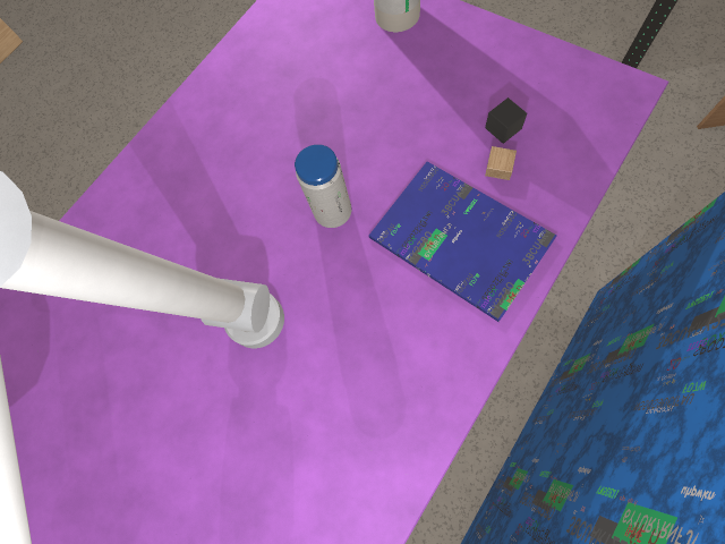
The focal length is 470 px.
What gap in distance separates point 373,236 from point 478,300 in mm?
194

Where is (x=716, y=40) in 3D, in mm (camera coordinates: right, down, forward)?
(1426, -933, 1877)

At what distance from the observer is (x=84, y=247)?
323 millimetres

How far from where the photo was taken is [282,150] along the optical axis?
0.838 metres

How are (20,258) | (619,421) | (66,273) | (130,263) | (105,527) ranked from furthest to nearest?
(619,421) > (105,527) > (130,263) > (66,273) > (20,258)

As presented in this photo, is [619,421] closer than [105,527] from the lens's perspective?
No

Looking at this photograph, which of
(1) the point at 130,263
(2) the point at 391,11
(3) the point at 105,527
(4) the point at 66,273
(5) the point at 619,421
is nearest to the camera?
(4) the point at 66,273

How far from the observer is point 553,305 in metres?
1.592

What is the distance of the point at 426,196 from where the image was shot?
0.767 m

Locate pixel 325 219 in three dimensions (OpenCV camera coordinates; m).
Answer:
(-0.059, -0.084, 0.741)

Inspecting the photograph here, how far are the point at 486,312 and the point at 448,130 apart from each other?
332 mm

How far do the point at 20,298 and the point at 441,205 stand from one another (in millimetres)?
727

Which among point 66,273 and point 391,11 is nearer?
point 66,273

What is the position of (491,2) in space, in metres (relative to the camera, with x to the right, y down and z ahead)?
(0.569, -1.190, 2.060)

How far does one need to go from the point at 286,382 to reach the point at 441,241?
0.323 metres

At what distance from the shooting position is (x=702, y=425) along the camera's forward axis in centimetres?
54.9

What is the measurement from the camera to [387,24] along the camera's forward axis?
0.889 m

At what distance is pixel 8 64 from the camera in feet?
7.349

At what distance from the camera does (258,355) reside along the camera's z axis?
2.354 feet

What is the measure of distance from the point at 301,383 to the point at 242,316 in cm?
15.3

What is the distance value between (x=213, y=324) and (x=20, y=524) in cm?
39.7

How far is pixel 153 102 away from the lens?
2.069 meters
